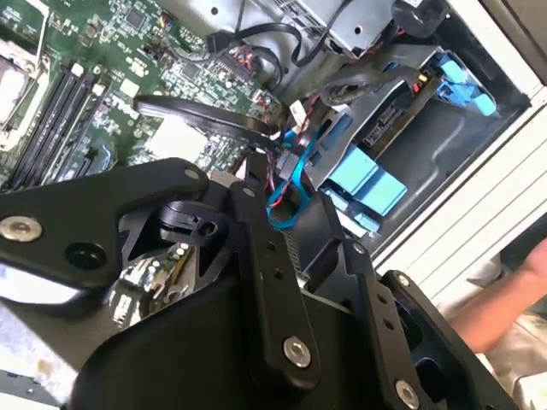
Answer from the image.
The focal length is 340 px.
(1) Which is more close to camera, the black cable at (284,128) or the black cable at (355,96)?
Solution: The black cable at (355,96)
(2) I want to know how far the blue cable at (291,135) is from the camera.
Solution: 26.9 centimetres
